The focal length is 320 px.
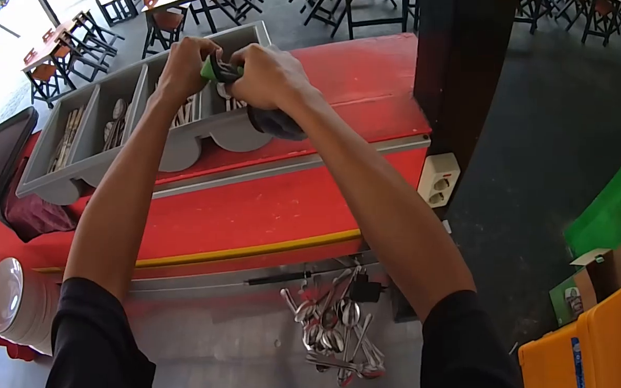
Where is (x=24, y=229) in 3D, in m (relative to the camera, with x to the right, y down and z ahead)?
(-0.632, 0.086, 0.503)

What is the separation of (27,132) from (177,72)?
2.091ft

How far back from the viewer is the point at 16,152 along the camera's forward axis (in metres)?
0.550

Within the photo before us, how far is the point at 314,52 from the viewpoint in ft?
2.033

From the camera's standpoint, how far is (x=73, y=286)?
0.718 ft

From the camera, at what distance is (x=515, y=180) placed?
1.653 meters

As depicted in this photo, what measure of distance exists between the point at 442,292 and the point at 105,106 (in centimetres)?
63.3

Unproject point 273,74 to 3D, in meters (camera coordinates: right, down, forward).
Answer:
(-0.039, -0.133, 0.340)

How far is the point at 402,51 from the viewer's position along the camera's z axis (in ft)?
1.893

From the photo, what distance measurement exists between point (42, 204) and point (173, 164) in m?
0.328

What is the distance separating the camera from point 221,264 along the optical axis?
746 mm

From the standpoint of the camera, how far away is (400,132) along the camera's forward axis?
1.550 feet

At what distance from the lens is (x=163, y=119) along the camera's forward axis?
33.2 cm

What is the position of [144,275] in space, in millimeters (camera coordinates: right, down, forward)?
(-444, 225, 770)

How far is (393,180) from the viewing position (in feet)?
0.927
